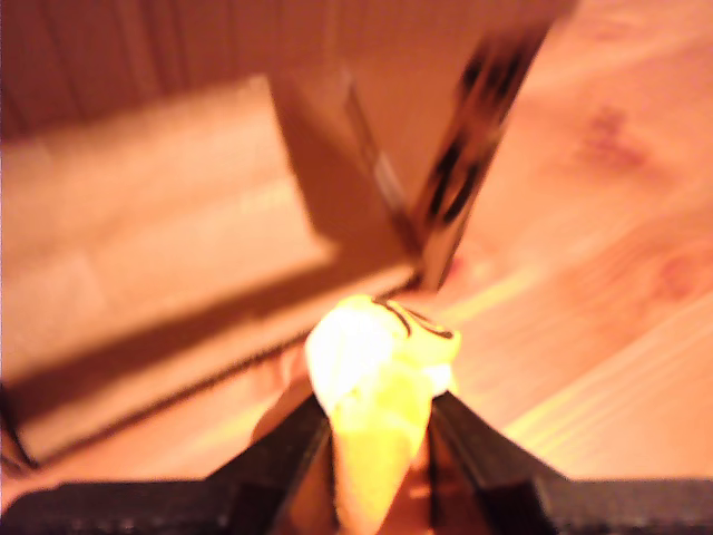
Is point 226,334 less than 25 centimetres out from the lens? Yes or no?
Yes.
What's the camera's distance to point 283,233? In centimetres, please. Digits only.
17.5
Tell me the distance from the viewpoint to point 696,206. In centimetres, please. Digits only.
24.8
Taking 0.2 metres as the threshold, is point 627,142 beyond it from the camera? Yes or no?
Yes.
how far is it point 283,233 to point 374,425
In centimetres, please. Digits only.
9.7
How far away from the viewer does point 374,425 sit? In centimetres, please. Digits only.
9.2
